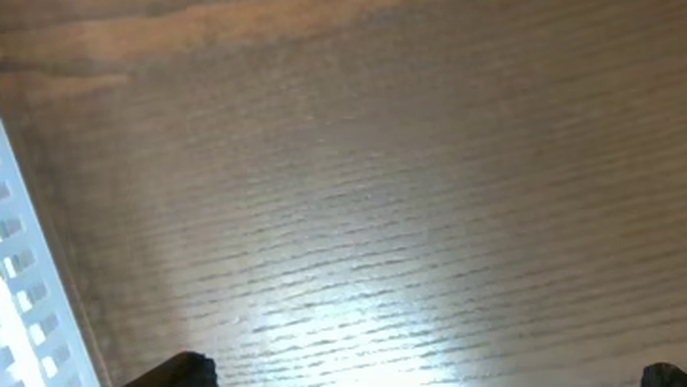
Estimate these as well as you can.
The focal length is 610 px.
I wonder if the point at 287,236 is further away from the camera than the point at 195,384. yes
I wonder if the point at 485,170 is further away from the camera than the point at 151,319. no
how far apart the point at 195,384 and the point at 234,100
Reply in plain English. Roughly 0.160 m in a straight line.
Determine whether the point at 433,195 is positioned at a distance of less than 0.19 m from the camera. no
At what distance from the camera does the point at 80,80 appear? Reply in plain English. Around 0.249 m.
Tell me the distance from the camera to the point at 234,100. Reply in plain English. Around 0.241 m.
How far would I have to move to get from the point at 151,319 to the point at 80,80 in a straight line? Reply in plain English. About 0.100 m.
